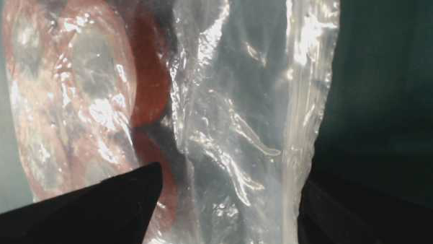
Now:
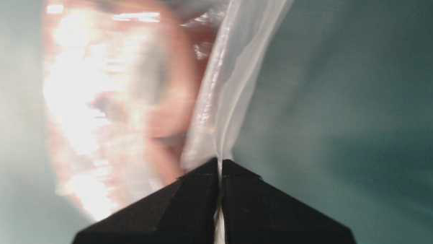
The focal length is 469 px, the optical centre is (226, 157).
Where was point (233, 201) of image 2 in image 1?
on the gripper
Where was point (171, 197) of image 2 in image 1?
on the gripper
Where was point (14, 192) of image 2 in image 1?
out of view
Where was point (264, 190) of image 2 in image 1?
on the gripper
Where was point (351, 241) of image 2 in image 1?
on the gripper
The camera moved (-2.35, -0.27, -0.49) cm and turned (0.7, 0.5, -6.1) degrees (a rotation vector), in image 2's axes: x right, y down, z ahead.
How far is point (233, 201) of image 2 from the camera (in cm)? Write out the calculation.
Same point in image 1: it moves with the camera, so can't triangulate
Depth ~ 11.1 cm
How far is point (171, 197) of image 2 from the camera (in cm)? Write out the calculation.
Same point in image 1: it moves with the camera, so can't triangulate
Depth ~ 11.3 cm
